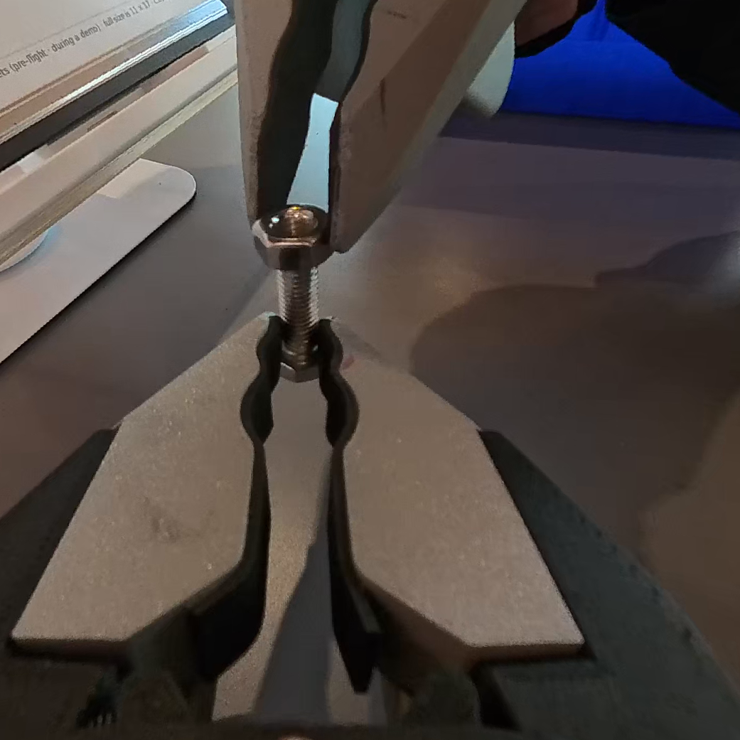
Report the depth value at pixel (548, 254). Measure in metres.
about 0.310 m
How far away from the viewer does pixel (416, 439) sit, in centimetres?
about 9.4 cm
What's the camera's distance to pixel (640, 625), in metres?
about 0.070 m
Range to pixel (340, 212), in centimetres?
about 12.1 cm
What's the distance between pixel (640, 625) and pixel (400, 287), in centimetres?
about 22.8 cm
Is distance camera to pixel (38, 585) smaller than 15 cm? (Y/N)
Y
